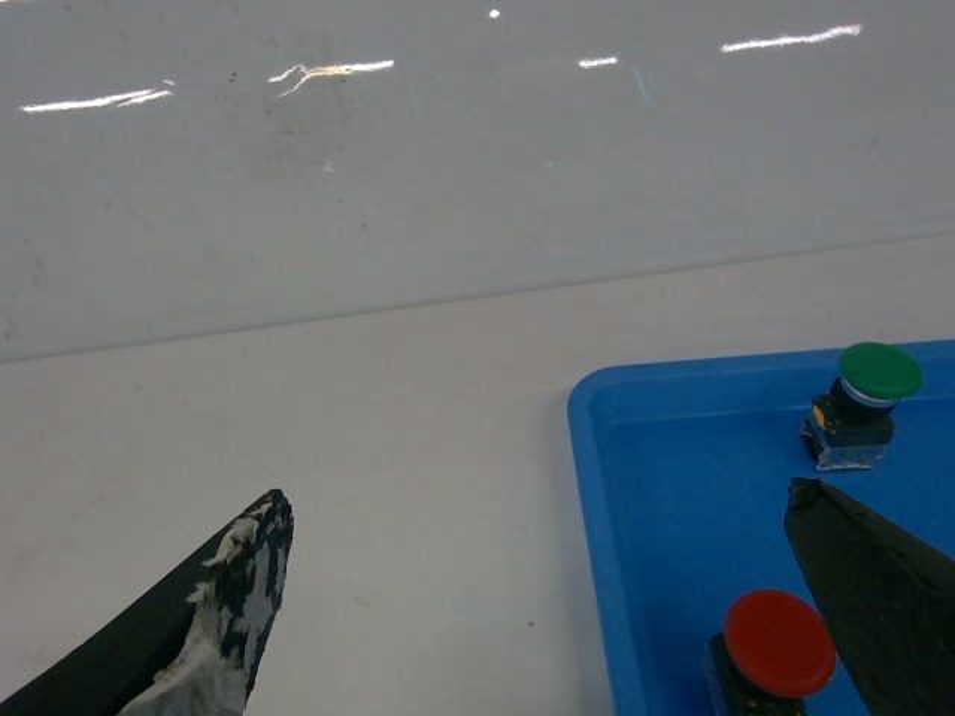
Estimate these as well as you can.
Q1. To centre the shallow blue tray near (688, 448) by extending the frame, which side should I extend, left or right?
A1. right

Q2. Should a rope on the red button near (781, 645) be pulled rightwards to centre it in the frame?
A2. no

